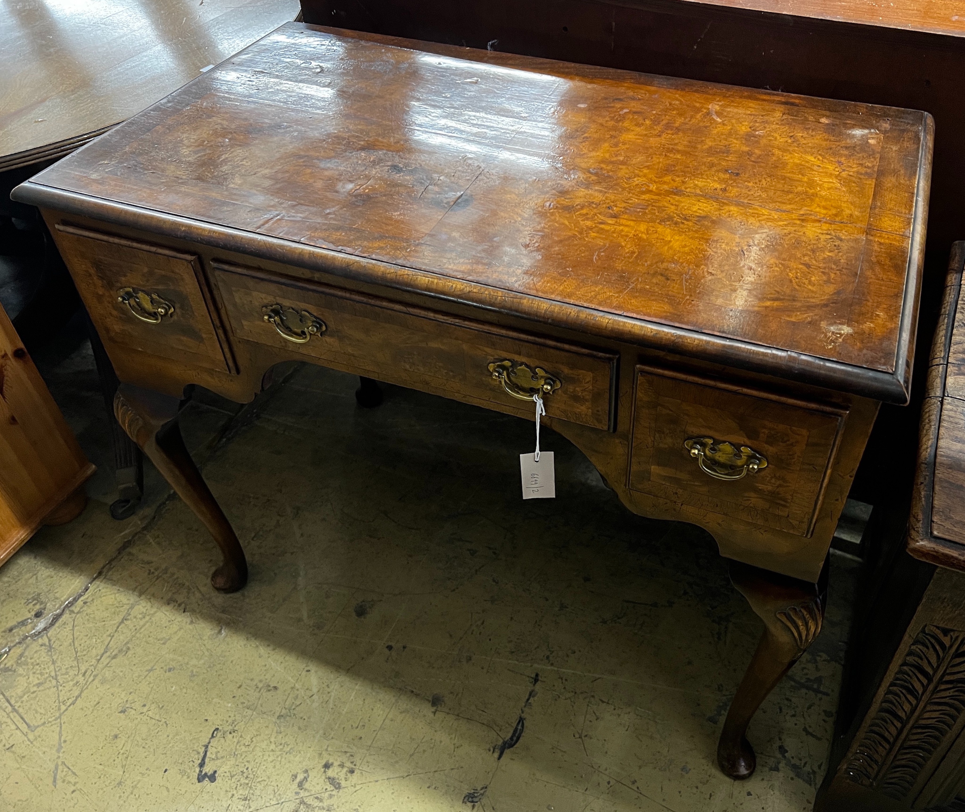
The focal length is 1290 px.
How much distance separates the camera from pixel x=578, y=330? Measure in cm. 119.0 centimetres
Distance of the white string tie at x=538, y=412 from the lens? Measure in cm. 128.3 centimetres
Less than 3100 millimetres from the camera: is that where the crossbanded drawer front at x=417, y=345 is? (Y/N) Y
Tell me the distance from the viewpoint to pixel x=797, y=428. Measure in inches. 46.0 inches
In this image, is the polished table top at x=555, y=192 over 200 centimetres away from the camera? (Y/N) N
